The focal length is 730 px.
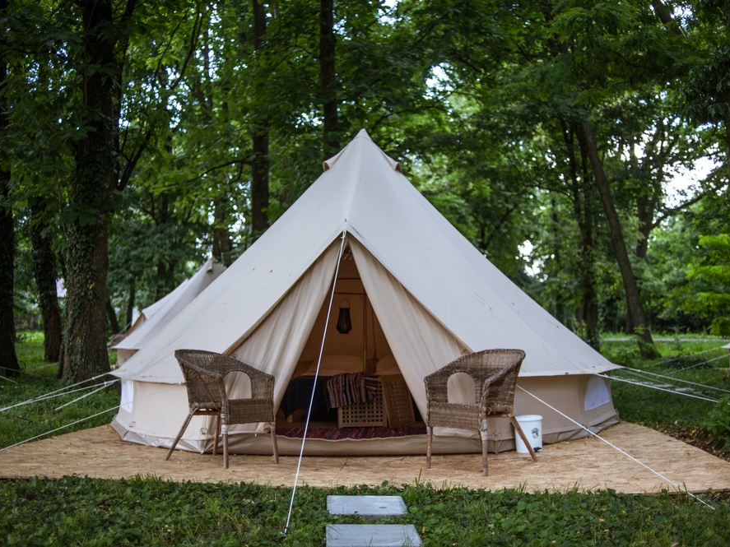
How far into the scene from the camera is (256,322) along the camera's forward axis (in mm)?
5736

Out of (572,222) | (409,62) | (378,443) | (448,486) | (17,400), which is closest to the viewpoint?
(448,486)

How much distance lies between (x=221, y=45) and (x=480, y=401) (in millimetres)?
9439

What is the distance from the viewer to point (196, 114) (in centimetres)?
1296

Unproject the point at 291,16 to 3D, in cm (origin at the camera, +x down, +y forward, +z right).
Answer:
(-362, 1032, -103)

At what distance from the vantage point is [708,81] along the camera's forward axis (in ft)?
20.7

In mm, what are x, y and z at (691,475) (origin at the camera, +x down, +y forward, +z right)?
(1263, 4585, 2047)

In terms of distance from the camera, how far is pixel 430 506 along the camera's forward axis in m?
3.92

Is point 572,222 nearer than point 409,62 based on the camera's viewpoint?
No

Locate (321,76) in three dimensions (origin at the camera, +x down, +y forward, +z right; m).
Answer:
(-2.77, 10.31, -0.61)

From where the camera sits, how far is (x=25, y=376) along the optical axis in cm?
1087

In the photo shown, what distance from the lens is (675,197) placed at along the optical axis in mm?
21709

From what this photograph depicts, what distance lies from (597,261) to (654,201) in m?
6.46

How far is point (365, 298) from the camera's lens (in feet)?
27.5

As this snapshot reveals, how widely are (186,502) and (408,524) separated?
4.04ft

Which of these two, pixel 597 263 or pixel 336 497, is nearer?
pixel 336 497

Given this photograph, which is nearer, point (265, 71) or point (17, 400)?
point (17, 400)

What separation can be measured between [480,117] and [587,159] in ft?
8.84

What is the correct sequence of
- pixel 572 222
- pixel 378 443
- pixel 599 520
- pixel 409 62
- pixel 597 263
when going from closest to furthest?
pixel 599 520, pixel 378 443, pixel 409 62, pixel 597 263, pixel 572 222

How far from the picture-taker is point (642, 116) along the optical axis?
1322 cm

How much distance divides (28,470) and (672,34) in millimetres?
8230

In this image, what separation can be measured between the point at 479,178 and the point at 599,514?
11.7 m

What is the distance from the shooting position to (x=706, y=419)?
588cm
